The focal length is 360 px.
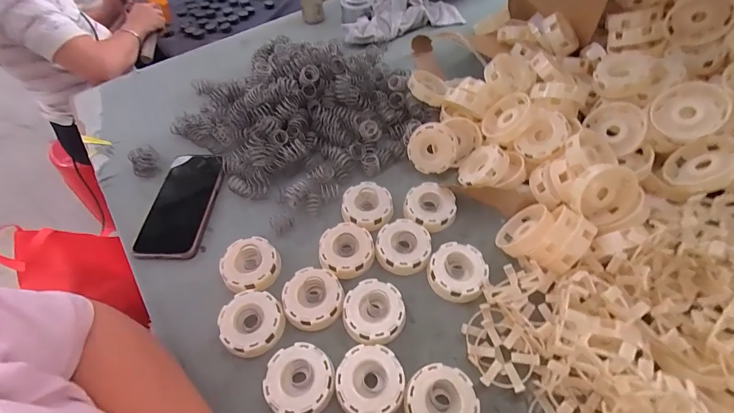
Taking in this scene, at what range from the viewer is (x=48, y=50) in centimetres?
80.1

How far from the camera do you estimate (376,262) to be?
436 millimetres

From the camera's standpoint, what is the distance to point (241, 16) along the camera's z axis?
1.155m

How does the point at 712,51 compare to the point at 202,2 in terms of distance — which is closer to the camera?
the point at 712,51

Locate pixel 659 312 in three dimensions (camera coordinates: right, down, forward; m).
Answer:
(0.266, 0.096, 0.323)

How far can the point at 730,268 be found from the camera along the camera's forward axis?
1.127 feet

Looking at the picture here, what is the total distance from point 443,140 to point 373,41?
30.7 cm

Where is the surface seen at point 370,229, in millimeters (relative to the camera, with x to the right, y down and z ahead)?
(4, 29, 445)

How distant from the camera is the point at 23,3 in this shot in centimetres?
75.1

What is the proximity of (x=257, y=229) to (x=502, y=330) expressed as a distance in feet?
1.002

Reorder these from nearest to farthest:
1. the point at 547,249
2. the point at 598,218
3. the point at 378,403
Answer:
1. the point at 378,403
2. the point at 547,249
3. the point at 598,218

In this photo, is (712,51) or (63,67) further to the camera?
(63,67)

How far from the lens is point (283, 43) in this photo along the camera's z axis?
2.037 ft

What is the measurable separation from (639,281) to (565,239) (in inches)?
2.98

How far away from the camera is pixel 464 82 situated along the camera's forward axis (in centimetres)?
50.8

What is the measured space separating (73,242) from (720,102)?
1.277 meters

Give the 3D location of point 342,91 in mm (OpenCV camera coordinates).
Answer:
(-35, -167, 517)

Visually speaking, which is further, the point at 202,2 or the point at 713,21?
the point at 202,2

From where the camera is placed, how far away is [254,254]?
1.373 ft

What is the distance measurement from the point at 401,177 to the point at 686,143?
336 millimetres

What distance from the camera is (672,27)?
0.470 meters

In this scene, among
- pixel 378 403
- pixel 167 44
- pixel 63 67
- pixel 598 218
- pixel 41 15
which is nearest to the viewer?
pixel 378 403

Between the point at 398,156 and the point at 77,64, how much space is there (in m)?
0.832
